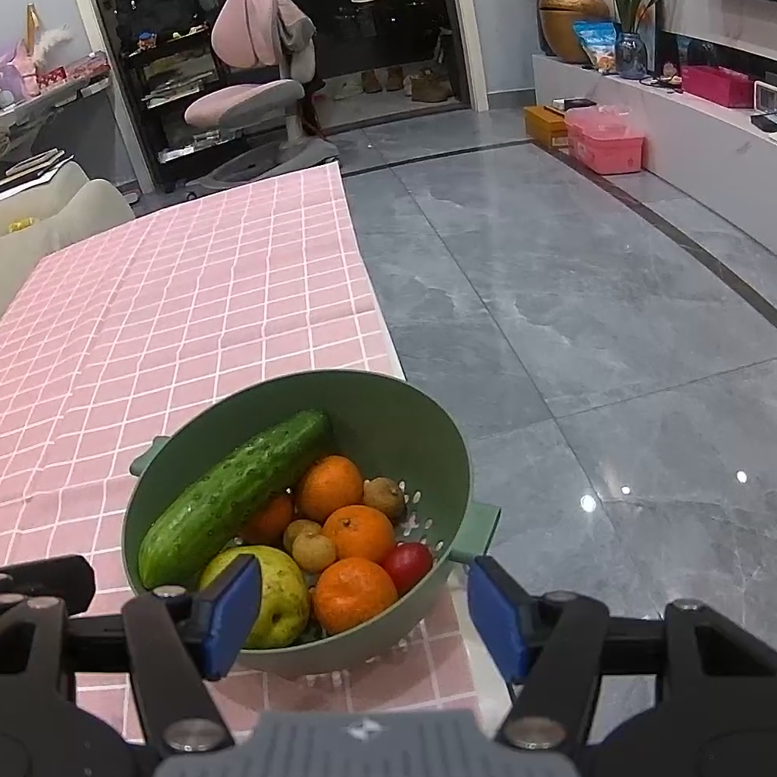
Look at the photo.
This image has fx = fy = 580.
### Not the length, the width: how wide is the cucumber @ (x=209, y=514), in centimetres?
roughly 3.5 centimetres

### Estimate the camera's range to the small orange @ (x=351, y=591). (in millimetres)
roughly 300 millimetres

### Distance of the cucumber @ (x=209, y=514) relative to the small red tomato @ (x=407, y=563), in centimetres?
roughly 11.4 centimetres

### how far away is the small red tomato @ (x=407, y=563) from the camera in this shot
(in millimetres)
roughly 325 millimetres

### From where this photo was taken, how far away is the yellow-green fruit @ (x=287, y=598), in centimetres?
roughly 29.4 centimetres

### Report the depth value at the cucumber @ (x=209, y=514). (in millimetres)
roughly 307 millimetres

